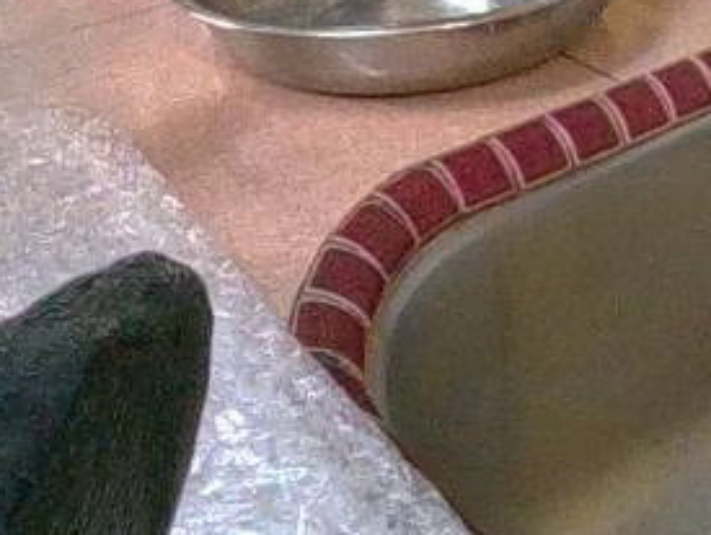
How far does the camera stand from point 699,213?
322 mm

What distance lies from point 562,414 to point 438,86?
0.366ft

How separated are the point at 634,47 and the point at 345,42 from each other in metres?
0.10

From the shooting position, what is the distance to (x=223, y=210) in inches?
10.89

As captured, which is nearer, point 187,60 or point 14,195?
point 14,195

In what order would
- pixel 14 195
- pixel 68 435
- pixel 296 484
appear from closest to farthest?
1. pixel 68 435
2. pixel 296 484
3. pixel 14 195

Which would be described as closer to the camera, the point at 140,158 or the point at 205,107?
the point at 140,158

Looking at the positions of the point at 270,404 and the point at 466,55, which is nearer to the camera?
the point at 270,404

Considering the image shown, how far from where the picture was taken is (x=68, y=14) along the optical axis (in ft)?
1.42

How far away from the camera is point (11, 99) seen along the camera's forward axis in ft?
1.20

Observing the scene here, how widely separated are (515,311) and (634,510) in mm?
105

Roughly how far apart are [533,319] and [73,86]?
0.18m

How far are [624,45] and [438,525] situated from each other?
0.23m

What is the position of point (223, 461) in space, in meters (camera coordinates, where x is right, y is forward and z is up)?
(-0.020, 0.168, -0.030)

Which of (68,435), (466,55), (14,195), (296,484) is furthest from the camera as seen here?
(466,55)

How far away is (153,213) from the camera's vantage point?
24.9 centimetres

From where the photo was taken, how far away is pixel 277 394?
0.595ft

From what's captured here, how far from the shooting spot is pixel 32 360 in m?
0.08

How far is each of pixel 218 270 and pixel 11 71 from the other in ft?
0.67

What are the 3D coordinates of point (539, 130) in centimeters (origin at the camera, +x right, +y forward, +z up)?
(5.3, 29.3, 4.0)

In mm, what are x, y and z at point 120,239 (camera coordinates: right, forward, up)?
(-51, 236, 7)

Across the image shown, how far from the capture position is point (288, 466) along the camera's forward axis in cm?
16.4

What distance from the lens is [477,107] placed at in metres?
0.31
